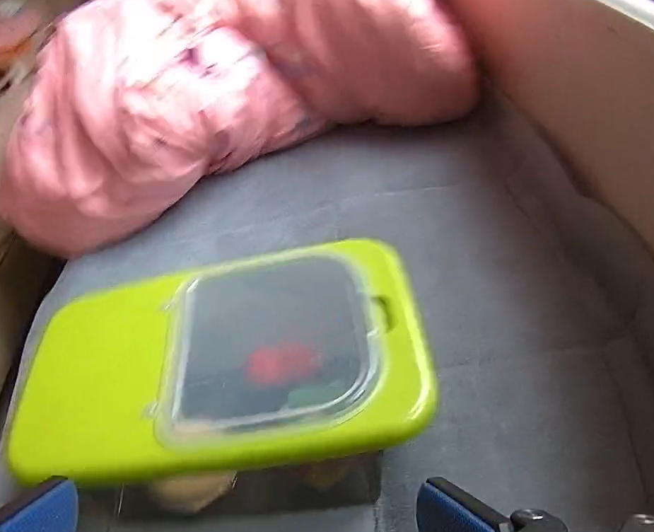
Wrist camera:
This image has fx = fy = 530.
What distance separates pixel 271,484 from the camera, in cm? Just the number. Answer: 47.7
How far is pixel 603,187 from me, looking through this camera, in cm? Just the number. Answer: 60.5
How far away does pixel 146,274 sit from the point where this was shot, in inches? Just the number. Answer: 30.0
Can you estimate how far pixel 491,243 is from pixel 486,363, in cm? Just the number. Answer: 20.4
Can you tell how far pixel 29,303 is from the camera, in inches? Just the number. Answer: 46.1
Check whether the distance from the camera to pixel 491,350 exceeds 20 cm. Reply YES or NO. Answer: YES.
